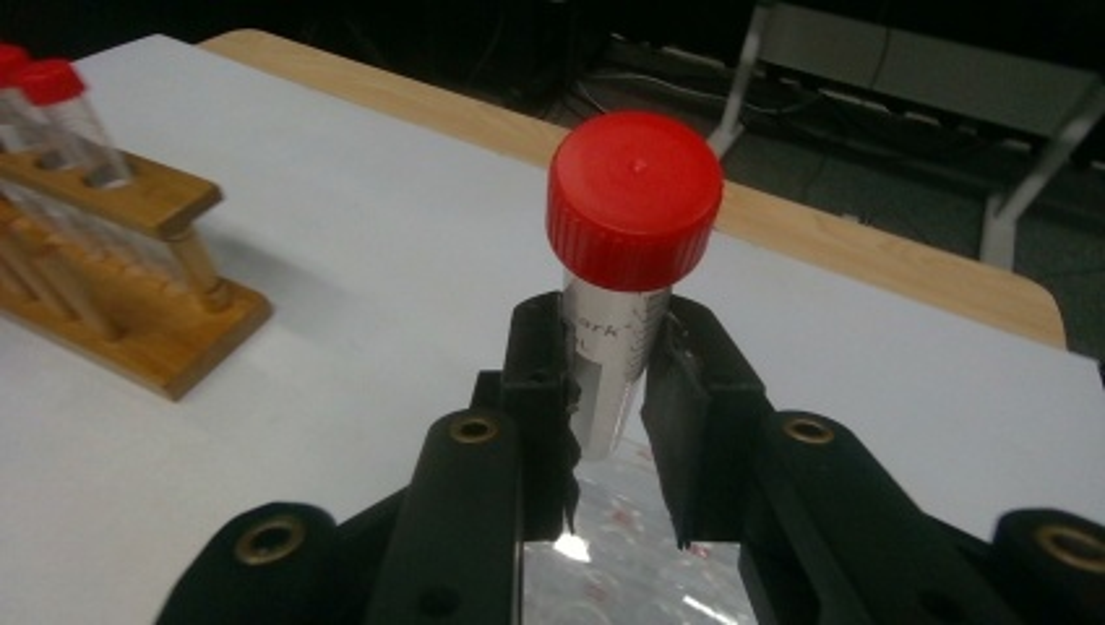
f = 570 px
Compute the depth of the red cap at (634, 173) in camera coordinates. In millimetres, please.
55 mm
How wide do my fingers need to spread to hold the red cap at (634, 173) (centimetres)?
1.6 cm
